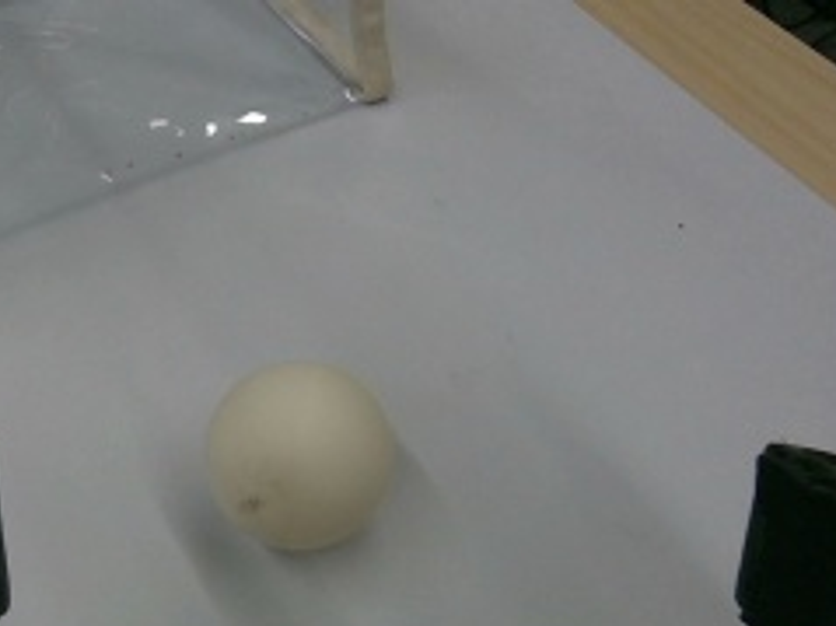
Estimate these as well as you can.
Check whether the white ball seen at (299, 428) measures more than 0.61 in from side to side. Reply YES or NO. YES.
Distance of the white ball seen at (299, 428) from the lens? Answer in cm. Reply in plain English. From the lens, the white ball seen at (299, 428) is about 14.4 cm away.
